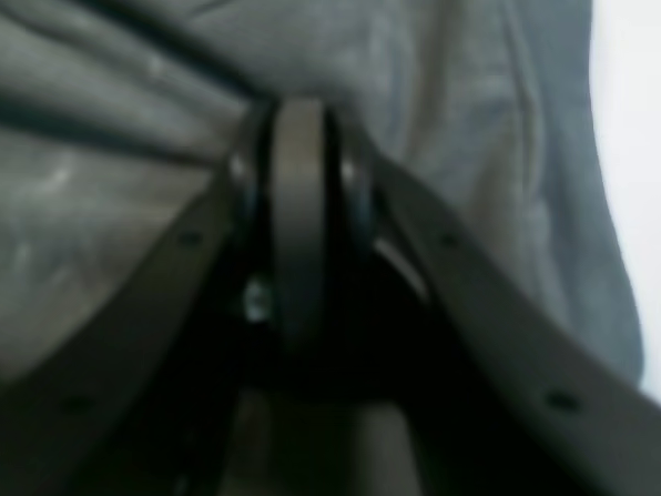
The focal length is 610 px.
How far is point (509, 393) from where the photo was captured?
6.1 cm

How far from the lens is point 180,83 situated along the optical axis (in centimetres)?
11.8

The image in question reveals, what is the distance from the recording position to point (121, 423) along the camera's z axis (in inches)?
2.22

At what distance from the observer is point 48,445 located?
0.053m

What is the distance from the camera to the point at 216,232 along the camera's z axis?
0.086m

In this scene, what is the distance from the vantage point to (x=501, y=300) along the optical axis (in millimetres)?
74

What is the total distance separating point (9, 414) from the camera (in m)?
0.056

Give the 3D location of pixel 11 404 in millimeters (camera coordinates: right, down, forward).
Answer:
(-30, 14, 57)

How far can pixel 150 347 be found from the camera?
0.214 feet

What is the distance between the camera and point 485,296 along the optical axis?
0.074 metres
